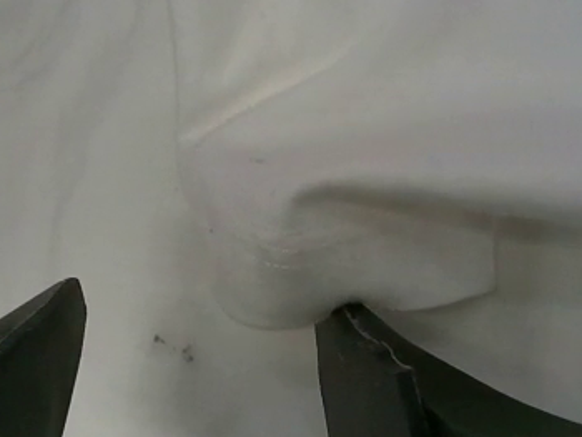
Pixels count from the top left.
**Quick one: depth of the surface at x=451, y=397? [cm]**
Around 8.8 cm

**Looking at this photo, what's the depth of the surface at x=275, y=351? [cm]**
Around 16.7 cm

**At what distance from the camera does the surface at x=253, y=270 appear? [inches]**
Around 5.8 in

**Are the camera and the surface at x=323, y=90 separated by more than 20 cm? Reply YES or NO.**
NO

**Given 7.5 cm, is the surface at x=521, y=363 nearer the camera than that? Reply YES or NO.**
NO

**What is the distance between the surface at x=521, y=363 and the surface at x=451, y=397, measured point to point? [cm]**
Around 5.9 cm

